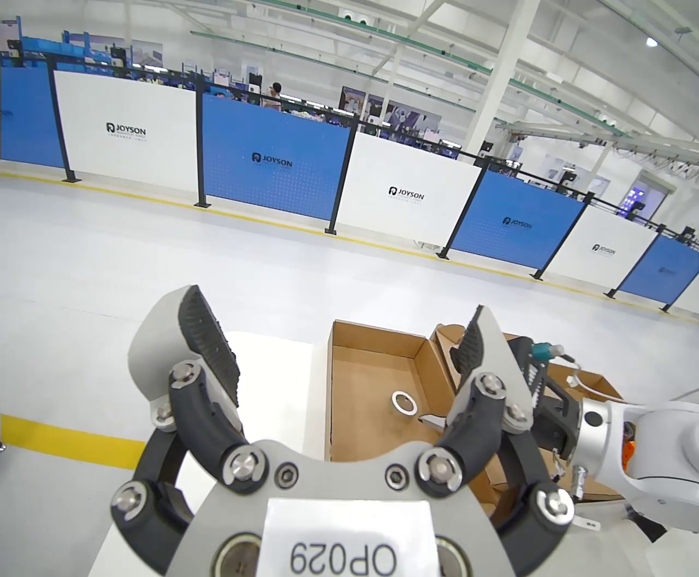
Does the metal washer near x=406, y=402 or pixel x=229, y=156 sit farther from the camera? Pixel x=229, y=156.
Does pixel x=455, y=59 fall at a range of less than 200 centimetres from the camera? No.
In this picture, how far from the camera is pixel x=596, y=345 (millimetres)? Approximately 2289 millimetres.
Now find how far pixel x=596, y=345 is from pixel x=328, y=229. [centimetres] Approximately 283.8 centimetres.
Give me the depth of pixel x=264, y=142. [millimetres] Approximately 2454 millimetres.
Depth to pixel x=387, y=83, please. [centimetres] Approximately 452.9 centimetres.
